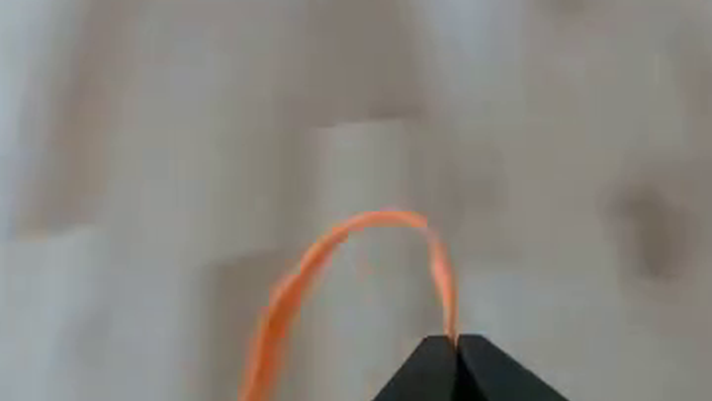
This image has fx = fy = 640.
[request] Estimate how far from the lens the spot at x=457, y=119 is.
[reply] Approximately 22.8 cm.
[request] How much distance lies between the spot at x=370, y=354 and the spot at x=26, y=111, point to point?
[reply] I'd say 17.7 cm.
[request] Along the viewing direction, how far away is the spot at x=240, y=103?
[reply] I'd estimate 25.1 cm.
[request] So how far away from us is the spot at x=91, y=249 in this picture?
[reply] It's 23.3 cm away.
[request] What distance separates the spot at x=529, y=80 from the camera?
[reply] Its depth is about 23.0 cm.
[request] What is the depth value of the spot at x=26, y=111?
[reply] 27.1 cm.
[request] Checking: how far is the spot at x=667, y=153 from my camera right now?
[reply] It's 20.6 cm away.
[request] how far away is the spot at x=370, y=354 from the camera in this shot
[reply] 19.4 cm or so.
